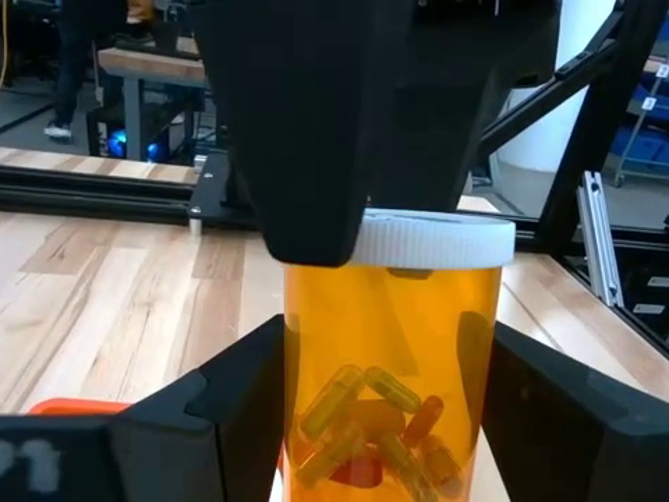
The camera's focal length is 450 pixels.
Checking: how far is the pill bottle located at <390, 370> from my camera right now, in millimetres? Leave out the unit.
75
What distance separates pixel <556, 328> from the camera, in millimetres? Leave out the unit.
403
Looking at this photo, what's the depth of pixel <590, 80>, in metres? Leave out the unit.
0.456
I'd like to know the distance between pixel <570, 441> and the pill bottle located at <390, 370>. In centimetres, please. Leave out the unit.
2.8
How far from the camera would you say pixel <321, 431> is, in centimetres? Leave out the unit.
8.0
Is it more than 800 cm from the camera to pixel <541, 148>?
no
